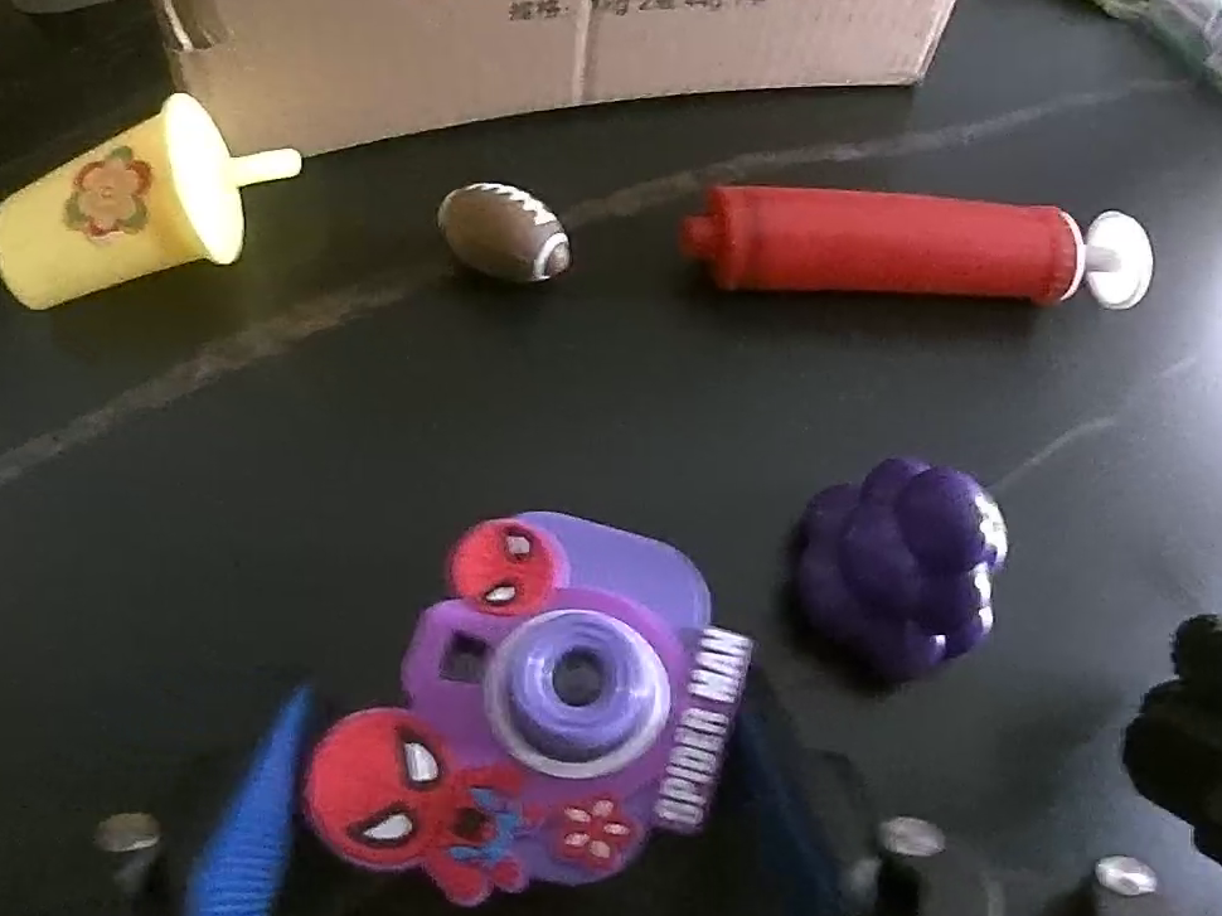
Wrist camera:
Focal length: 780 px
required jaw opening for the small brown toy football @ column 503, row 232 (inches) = 1.1
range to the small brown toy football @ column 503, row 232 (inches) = 6.2
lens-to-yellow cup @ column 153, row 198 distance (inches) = 5.8
